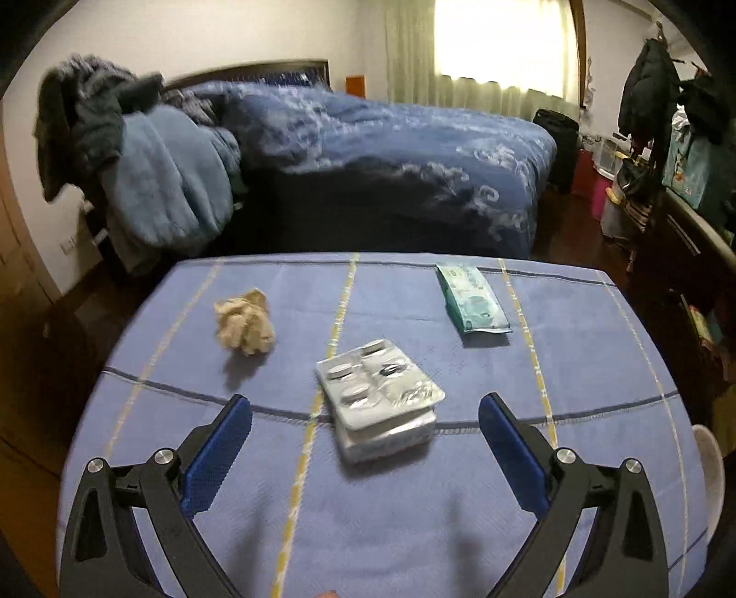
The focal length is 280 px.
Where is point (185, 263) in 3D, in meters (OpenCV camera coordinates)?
(-0.226, -0.067, 0.303)

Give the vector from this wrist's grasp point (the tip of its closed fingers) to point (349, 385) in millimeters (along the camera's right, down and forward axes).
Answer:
(-8, 6, 30)

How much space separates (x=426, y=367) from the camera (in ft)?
0.625

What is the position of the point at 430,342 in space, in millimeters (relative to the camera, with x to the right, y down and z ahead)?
(51, 20, 206)

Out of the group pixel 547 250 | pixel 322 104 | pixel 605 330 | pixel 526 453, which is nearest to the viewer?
pixel 526 453

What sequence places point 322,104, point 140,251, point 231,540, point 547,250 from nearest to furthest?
point 231,540, point 140,251, point 322,104, point 547,250

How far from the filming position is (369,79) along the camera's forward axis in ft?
7.547

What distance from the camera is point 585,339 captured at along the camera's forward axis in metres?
0.197

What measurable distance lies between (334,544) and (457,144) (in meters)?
0.574

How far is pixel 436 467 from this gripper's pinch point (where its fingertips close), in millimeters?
67

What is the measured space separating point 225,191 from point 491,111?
2.805 m

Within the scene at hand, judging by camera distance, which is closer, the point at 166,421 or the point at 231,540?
the point at 231,540

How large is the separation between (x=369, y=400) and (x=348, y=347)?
0.211ft

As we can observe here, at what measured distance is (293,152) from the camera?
511mm

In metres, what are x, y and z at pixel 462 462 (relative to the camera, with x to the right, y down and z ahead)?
(0.058, 0.085, 0.140)

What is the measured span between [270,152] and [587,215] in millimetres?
2362

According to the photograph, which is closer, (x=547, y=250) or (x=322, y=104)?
(x=322, y=104)

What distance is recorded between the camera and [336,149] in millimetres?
485

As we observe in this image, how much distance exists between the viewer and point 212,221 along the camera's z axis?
504mm

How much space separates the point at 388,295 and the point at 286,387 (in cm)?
11.8

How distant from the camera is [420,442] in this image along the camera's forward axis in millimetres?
144

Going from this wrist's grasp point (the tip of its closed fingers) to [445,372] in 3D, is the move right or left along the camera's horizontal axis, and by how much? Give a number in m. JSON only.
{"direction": "right", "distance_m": 0.057}

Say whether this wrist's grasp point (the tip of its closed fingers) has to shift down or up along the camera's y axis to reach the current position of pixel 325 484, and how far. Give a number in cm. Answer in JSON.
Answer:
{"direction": "down", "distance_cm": 5.9}

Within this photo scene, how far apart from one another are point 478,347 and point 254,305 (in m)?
0.173

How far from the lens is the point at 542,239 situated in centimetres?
131.5

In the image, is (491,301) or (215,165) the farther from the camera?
(215,165)

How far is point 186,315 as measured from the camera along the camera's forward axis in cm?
23.6
